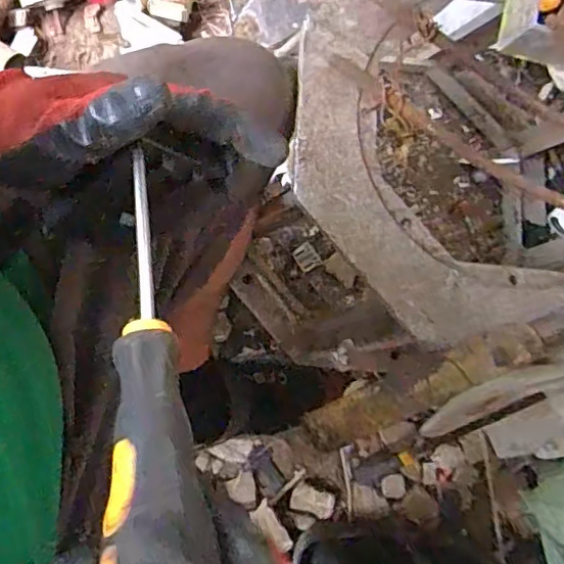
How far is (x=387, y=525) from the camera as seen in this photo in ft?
2.871

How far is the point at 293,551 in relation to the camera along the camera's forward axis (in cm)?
84.3

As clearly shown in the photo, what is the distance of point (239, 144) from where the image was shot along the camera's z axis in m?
0.281

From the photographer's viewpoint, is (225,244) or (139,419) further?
(225,244)

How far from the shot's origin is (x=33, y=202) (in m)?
0.388

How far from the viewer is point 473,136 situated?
925mm

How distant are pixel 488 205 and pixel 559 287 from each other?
0.379 meters

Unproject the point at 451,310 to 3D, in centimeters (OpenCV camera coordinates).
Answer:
(13.6, 1.6, 53.0)

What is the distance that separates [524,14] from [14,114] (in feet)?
1.491

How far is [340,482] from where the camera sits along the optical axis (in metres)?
0.879

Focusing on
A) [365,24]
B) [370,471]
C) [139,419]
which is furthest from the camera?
[370,471]

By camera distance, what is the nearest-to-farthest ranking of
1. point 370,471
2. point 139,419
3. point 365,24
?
point 139,419
point 365,24
point 370,471

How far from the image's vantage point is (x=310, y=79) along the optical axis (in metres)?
0.509

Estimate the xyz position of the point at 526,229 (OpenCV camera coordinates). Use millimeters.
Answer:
(346, -90, 919)

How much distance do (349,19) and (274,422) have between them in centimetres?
52.1

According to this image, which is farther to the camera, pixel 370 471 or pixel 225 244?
pixel 370 471

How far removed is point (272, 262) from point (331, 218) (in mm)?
369

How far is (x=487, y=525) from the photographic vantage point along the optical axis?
890 millimetres

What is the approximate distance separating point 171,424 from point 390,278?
367mm

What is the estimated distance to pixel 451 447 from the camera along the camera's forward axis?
91.2 cm

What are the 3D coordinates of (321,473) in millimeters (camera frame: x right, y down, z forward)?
(42, 253, 876)

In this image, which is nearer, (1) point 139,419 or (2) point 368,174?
(1) point 139,419

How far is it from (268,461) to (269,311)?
0.210m
